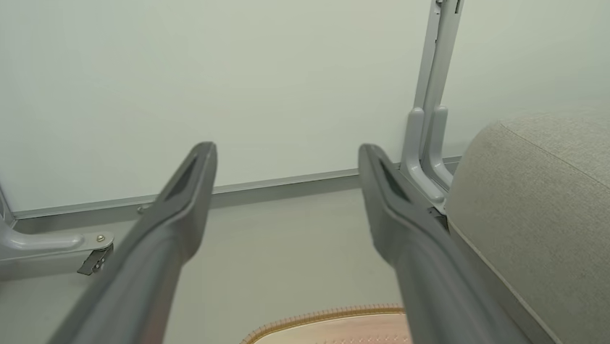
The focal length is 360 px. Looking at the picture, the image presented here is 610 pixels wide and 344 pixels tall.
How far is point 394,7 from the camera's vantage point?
2.372 ft

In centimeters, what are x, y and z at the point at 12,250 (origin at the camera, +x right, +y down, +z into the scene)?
(-52.8, 14.4, 60.6)

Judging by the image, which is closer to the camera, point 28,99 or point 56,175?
point 28,99

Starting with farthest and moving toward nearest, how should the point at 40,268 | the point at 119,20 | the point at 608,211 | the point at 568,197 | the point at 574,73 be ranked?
1. the point at 574,73
2. the point at 40,268
3. the point at 119,20
4. the point at 568,197
5. the point at 608,211

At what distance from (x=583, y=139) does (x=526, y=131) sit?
7.3 cm

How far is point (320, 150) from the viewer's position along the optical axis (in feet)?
2.809

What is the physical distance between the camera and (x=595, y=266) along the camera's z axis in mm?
444

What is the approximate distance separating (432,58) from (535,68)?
11.87 inches

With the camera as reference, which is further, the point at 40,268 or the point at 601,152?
the point at 40,268

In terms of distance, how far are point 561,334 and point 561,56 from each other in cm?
72.0

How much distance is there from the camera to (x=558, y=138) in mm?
534

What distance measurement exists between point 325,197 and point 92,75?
603 millimetres

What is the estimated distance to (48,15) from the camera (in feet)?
1.766

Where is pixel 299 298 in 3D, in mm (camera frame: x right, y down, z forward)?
(-11, 231, 677)

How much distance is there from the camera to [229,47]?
0.663 m

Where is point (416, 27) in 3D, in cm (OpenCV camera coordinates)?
(24.2, -31.1, 76.1)

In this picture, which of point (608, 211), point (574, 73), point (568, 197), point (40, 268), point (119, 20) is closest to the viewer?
point (608, 211)

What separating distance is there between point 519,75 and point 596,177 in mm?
528

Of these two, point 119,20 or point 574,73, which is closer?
point 119,20

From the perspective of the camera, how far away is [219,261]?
0.738m

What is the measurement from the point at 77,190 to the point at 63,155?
0.286 feet

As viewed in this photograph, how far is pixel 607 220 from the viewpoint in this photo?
0.438 metres

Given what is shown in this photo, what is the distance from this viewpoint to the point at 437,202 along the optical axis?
83.4cm
